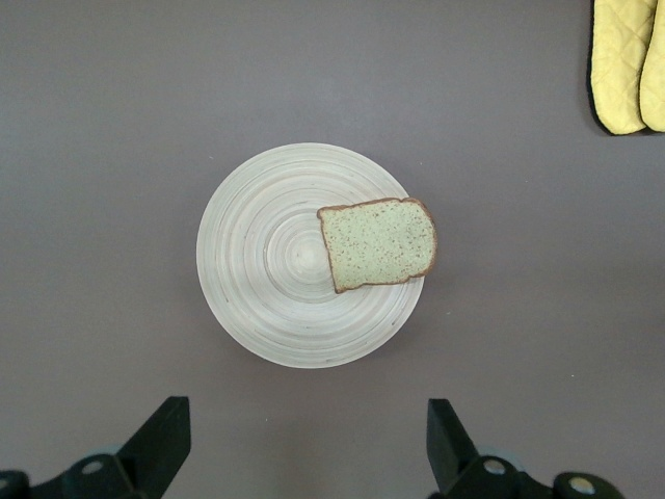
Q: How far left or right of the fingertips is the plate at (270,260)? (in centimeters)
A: Left by 7.9 cm.
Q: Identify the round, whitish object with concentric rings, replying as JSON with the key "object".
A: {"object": "plate"}
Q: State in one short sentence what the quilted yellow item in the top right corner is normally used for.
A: It is normally used to protect hands from heat when holding hot things.
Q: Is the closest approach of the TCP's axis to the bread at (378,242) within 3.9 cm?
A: Nope.
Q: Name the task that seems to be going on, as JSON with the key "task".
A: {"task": "picking up a slice of bread from a plate or placing it there"}
